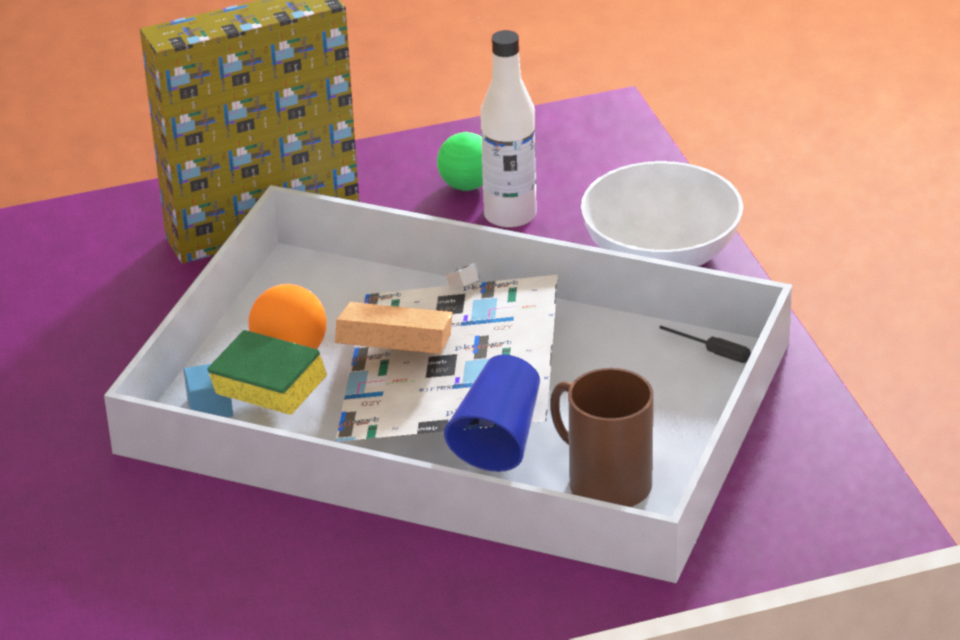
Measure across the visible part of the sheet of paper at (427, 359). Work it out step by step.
Actual size ≈ 20.9 cm
Edges: (350, 367), (551, 348)
Size in the image = √((551 - 350)² + (367 - 348)²) = 202 px
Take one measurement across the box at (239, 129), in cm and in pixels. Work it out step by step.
Actual size ≈ 22.4 cm
Edges: (153, 140), (352, 115)
Size in the image = √((352 - 153)² + (140 - 115)²) = 201 px
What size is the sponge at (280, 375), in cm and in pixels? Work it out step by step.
Actual size ≈ 10.8 cm
Edges: (217, 357), (316, 385)
Size in the image = √((316 - 217)² + (385 - 357)²) = 103 px
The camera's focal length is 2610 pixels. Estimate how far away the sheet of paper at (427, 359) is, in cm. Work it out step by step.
Distance = focal length · actual size / size in the image = 2610 · 20.9 / 202 = 270.0 cm
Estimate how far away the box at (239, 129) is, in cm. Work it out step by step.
Distance = focal length · actual size / size in the image = 2610 · 22.4 / 201 = 290.9 cm
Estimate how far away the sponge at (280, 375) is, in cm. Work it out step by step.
Distance = focal length · actual size / size in the image = 2610 · 10.8 / 103 = 273.7 cm
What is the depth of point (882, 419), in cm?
383.9
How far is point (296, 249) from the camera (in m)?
2.940
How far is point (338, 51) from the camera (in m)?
2.860
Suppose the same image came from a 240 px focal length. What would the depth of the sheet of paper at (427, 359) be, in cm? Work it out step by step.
Distance = focal length · actual size / size in the image = 240 · 20.9 / 202 = 24.8 cm
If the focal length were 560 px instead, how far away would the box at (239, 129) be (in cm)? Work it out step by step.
Distance = focal length · actual size / size in the image = 560 · 22.4 / 201 = 62.4 cm
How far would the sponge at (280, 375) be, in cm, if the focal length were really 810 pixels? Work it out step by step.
Distance = focal length · actual size / size in the image = 810 · 10.8 / 103 = 84.9 cm
